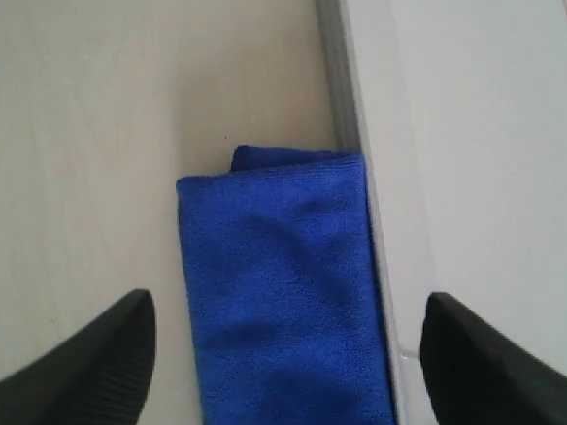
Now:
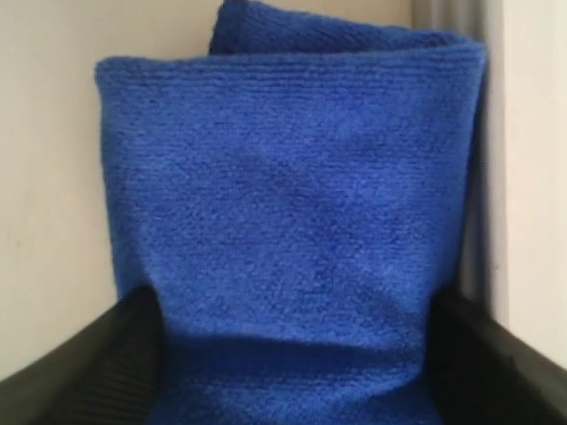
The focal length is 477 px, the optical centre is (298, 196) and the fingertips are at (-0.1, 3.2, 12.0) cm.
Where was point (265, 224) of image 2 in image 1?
[267, 249]
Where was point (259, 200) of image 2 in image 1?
[263, 236]
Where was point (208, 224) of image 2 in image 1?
[238, 252]
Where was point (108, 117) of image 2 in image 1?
[184, 204]
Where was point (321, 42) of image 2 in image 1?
[285, 160]
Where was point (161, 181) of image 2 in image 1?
[214, 233]
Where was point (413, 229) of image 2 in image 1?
[341, 246]
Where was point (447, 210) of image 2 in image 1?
[358, 234]
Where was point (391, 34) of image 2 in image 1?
[318, 155]
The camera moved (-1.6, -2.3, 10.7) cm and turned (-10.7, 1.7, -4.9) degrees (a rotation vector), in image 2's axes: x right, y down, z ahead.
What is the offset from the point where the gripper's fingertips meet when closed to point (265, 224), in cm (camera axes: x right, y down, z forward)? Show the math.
Match in image 1: (267, 249)
Lens distortion: small
Without the rotation = (267, 249) rotated by (10.7, -1.7, 4.9) degrees = (252, 156)
Disparity in y = 156 - 224 = -68 px
Pixels from centre = 156 - 196 = -40 px
Depth = (focal length · move down - pixels from centre · move ahead) / disparity = (477 · (-2.3) - (-40) · 10.7) / (-68) = (-1097.1 - (-428)) / (-68) = -669.1 / (-68) = 9.8 cm
Right of the camera = (x - centre x) · depth / focal length = (265 - 298) · 9.8 / 477 = -0.7 cm
Down from the camera = (y - centre y) · depth / focal length = (224 - 196) · 9.8 / 477 = 0.6 cm
Offset = (right, down, depth) - fingertips = (-0.7, 0.6, 9.8) - (-0.1, 3.2, 12.0) = (-0.6, -2.6, -2.2) cm
Between the fingers? no
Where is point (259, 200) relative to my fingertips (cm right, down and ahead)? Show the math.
Match in image 1: (263, 236)
Lens distortion: small
Without the rotation = (263, 236) rotated by (10.7, -1.7, 4.9) degrees = (249, 143)
Disparity in y = 143 - 200 = -57 px
Pixels from centre = 143 - 196 = -53 px
Depth = (focal length · move down - pixels from centre · move ahead) / disparity = (477 · (-2.3) - (-53) · 10.7) / (-57) = (-1097.1 - (-567.1)) / (-57) = -530 / (-57) = 9.3 cm
Right of the camera = (x - centre x) · depth / focal length = (259 - 298) · 9.3 / 477 = -0.8 cm
Down from the camera = (y - centre y) · depth / focal length = (200 - 196) · 9.3 / 477 = 0.1 cm
Offset = (right, down, depth) - fingertips = (-0.8, 0.1, 9.3) - (-0.1, 3.2, 12.0) = (-0.7, -3.1, -2.7) cm
Between the fingers? no
